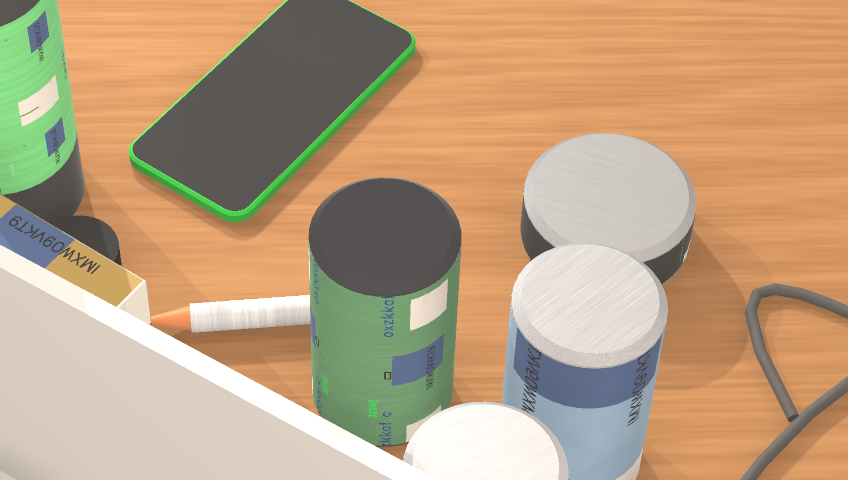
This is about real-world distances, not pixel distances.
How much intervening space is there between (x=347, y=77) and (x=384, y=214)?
222 millimetres

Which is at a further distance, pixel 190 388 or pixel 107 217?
pixel 107 217

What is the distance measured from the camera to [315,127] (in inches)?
43.86

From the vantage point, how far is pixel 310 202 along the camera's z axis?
109.3cm

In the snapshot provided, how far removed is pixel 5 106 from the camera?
99.4 cm

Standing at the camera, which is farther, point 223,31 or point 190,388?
point 223,31

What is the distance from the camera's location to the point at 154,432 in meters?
0.869

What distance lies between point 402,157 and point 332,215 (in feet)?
0.623

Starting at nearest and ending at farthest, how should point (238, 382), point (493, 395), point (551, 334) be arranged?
1. point (238, 382)
2. point (551, 334)
3. point (493, 395)

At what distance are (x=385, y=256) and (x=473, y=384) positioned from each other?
13.1 centimetres

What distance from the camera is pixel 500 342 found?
1.039 metres

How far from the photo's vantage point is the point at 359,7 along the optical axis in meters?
1.171

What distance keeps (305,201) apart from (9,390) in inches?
8.90

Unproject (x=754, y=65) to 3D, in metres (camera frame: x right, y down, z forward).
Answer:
(0.178, -0.094, 1.162)

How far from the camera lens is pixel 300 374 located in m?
1.024

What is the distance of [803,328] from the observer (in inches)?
41.32

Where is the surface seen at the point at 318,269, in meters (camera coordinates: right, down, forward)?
(-0.045, 0.013, 0.918)

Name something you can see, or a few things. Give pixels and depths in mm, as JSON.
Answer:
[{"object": "can", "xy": [383, 307], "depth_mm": 913}]
